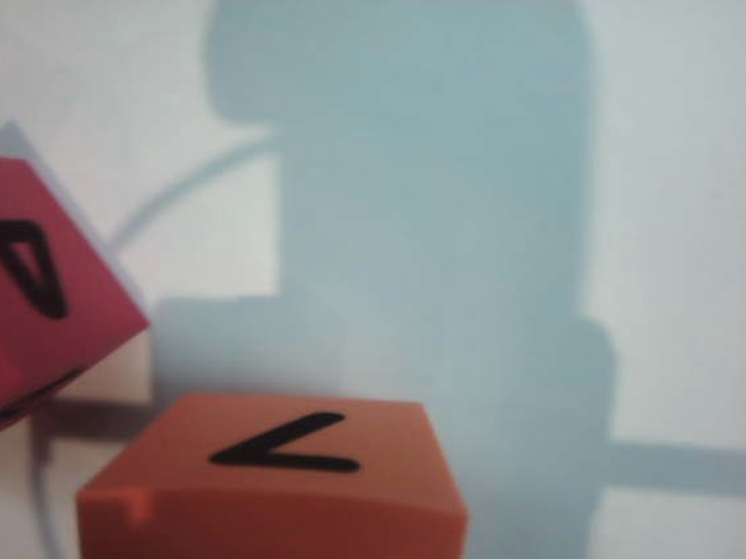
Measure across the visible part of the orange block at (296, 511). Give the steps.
Real size ≈ 4.9 cm
Edges: (77, 511), (465, 511)
Apparent size = 465 - 77 = 388 px
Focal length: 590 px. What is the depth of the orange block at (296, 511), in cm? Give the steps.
Depth = focal length * real size / apparent size = 590 * 4.9 / 388 = 7.5 cm
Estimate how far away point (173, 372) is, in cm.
15.6
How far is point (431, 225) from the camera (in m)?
0.139
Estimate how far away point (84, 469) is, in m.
0.165
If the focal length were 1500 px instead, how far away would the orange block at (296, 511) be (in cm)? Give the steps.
Depth = focal length * real size / apparent size = 1500 * 4.9 / 388 = 18.9 cm
